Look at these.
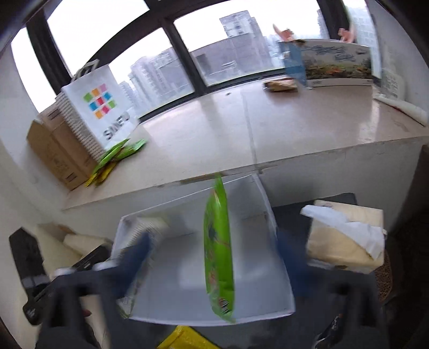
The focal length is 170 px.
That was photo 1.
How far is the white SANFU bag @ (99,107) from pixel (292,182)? Approx. 76.1 cm.
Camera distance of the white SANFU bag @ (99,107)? Approx. 53.6 cm.
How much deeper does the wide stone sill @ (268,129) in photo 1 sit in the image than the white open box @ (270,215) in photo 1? Approx. 10.6 cm.
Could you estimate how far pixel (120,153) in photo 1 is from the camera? Approx. 50.8 cm.
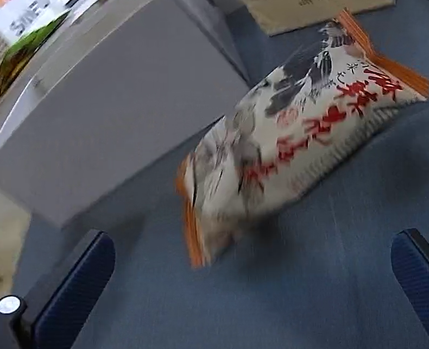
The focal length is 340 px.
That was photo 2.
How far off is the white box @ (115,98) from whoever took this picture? Approx. 26.3 cm.
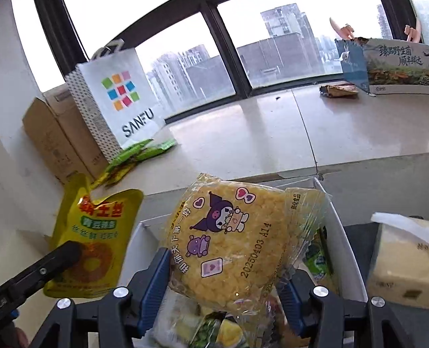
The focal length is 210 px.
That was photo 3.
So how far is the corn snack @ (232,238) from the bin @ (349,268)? Approx. 13.7 cm.
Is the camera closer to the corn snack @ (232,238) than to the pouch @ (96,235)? Yep.
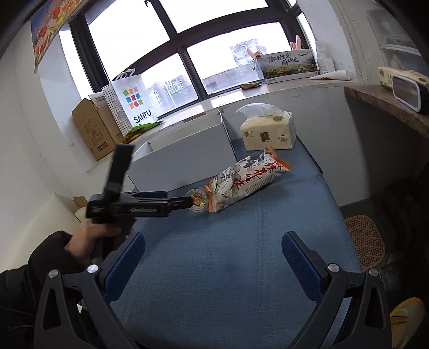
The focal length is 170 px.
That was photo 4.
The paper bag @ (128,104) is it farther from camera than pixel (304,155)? Yep.
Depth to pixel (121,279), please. Approx. 7.1 cm.
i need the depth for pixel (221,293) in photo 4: Approx. 17.7 cm.
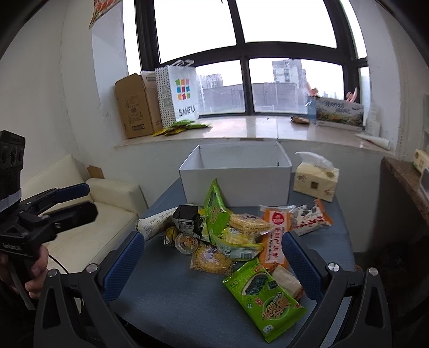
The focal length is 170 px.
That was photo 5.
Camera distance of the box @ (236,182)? Approx. 40.8 cm.
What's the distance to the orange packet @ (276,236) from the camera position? Approx. 29.0 cm.
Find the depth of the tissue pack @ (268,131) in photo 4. Approx. 37.4 cm.
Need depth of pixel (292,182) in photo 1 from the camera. Approx. 26.5 cm.
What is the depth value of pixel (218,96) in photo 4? Approx. 85.2 cm.
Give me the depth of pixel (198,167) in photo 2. Approx. 19.4 cm.
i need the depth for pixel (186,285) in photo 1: Approx. 27.6 cm.
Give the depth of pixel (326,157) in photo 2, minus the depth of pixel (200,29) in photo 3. -48.3 cm.
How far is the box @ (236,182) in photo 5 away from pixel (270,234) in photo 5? Approx. 16.0 cm.
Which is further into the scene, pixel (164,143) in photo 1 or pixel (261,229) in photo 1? Pixel (164,143) in photo 1.
